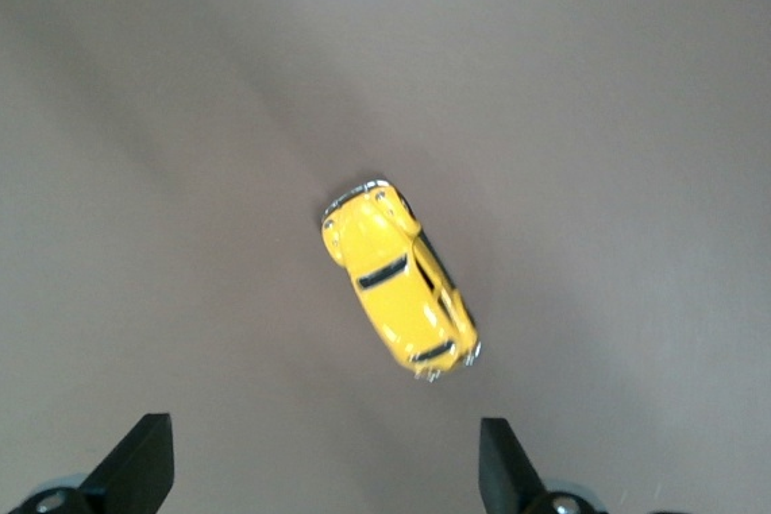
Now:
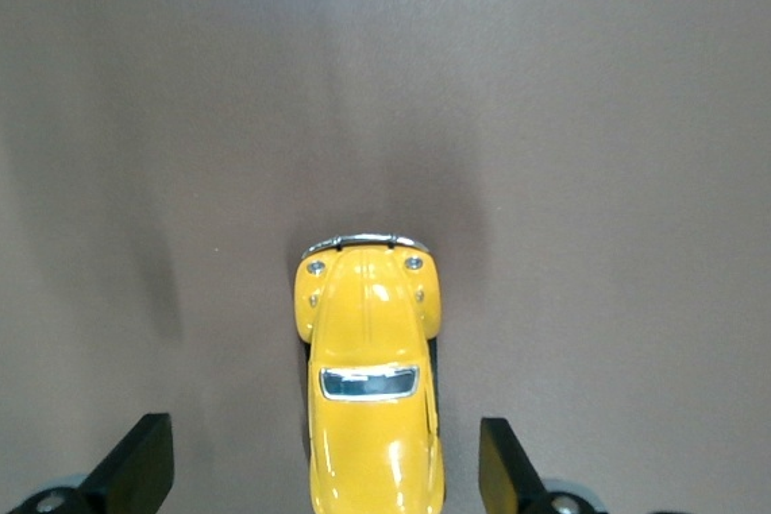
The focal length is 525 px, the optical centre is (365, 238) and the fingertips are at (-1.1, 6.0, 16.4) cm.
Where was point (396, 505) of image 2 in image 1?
[439, 336]
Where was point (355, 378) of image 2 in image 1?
[374, 274]
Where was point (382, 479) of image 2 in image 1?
[421, 323]
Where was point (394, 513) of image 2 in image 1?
[441, 340]
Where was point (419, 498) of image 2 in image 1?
[451, 328]
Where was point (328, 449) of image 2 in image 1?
[382, 319]
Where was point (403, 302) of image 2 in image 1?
[382, 220]
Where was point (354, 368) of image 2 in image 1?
[371, 270]
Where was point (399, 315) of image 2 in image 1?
[383, 228]
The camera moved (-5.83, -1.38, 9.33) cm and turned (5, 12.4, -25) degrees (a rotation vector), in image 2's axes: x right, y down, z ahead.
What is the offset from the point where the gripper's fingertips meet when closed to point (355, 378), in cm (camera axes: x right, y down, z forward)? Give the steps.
Same point in image 1: (374, 274)
Lens distortion: small
With the camera's turn undone = (374, 274) rotated by (-5, -12.4, 25) degrees = (235, 296)
Shift in x = 235 − 355 = -120 px
Pixels from centre = 235 − 365 = -130 px
Depth = (focal length × move right − pixels from centre × move ahead) ÷ shift = (525 × (-5.83) − (-130) × 9.33) ÷ (-120) = (-3060.75 − (-1212.9)) ÷ (-120) = -1847.85 ÷ (-120) = 15.4 cm
Right of the camera = (x − centre x) × depth ÷ focal length = (355 − 365) × 15.4 ÷ 525 = -0.3 cm
Down from the camera = (y − centre y) × depth ÷ focal length = (378 − 238) × 15.4 ÷ 525 = 4.1 cm
Offset = (right, down, depth) − fingertips = (-0.3, 4.1, 15.4) − (-1.1, 6.0, 16.4) = (0.8, -1.9, -1.0) cm
Between the fingers? no
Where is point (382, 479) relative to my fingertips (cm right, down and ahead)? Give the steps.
Same point in image 1: (421, 323)
Lens distortion: small
With the camera's turn undone = (421, 323) rotated by (-5, -12.4, 25) degrees = (258, 362)
Shift in x = 258 − 382 = -124 px
Pixels from centre = 258 − 365 = -107 px
Depth = (focal length × move right − pixels from centre × move ahead) ÷ shift = (525 × (-5.83) − (-107) × 9.33) ÷ (-124) = (-3060.75 − (-998.31)) ÷ (-124) = -2062.44 ÷ (-124) = 16.6 cm
Right of the camera = (x − centre x) × depth ÷ focal length = (382 − 365) × 16.6 ÷ 525 = 0.5 cm
Down from the camera = (y − centre y) × depth ÷ focal length = (479 − 238) × 16.6 ÷ 525 = 7.6 cm
Offset = (right, down, depth) − fingertips = (0.5, 7.6, 16.6) − (-1.1, 6.0, 16.4) = (1.6, 1.6, 0.2) cm
Between the fingers? maybe
